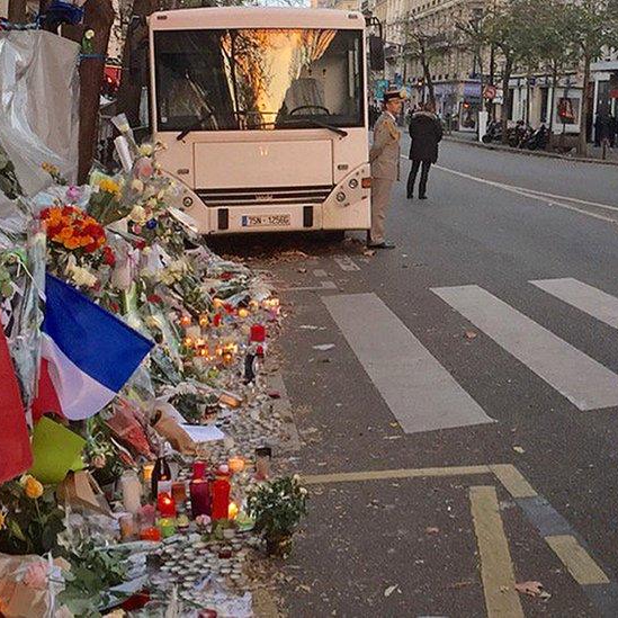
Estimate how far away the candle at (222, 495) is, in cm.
500.8
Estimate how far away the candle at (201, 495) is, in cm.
500.8
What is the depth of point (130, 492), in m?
4.879
